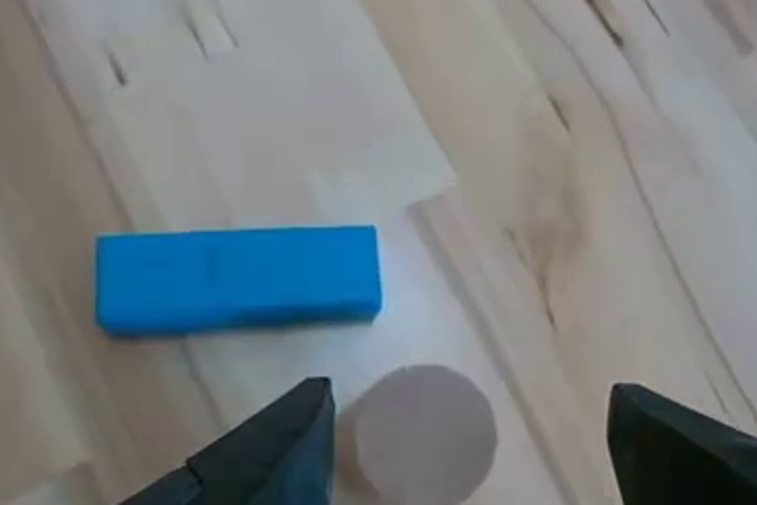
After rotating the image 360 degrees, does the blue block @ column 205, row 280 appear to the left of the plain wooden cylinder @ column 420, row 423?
Yes
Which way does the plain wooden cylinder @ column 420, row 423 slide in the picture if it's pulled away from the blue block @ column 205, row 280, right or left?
Right
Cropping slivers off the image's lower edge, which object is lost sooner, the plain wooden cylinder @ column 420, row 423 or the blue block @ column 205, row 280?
The plain wooden cylinder
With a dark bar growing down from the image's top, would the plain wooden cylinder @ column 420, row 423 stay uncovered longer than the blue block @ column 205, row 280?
Yes
